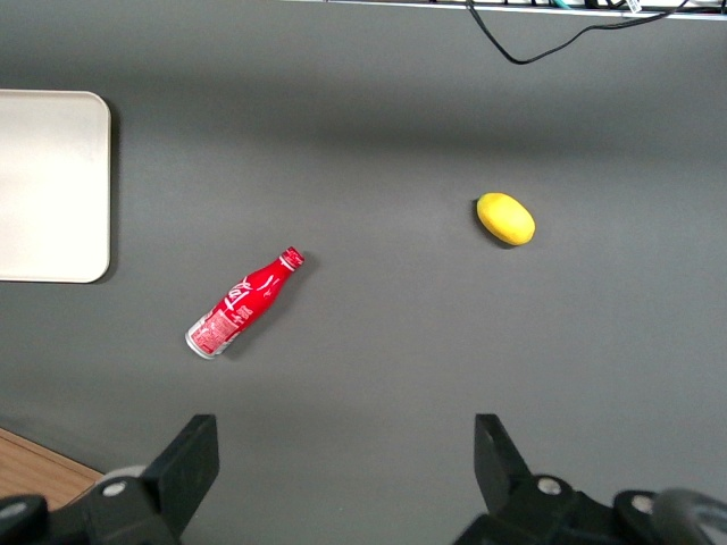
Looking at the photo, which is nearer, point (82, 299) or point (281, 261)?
point (281, 261)

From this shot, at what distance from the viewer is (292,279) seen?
0.613 m

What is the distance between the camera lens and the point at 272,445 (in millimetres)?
630

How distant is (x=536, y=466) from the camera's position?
0.629 m

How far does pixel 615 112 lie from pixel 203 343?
24.37 inches

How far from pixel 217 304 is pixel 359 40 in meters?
0.396

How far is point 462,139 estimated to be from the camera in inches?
23.83

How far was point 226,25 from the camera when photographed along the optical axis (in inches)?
23.63

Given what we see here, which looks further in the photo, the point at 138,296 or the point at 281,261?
the point at 138,296

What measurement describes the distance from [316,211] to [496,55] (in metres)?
0.318

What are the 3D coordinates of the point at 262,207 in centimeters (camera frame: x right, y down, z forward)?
(-14.6, -8.4, 61.1)

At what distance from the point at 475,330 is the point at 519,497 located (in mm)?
528

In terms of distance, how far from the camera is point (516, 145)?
60.6cm

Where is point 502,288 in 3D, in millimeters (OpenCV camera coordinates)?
(179, 27, 611)

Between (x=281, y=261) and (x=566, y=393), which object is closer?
(x=281, y=261)

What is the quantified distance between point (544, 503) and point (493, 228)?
50.2cm

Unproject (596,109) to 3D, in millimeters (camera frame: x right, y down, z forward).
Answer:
(301, -213, 603)

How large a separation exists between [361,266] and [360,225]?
0.181ft

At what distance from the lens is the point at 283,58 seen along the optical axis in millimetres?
602

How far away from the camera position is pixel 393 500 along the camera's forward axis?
0.634 metres

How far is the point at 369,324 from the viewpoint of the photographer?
61.6cm
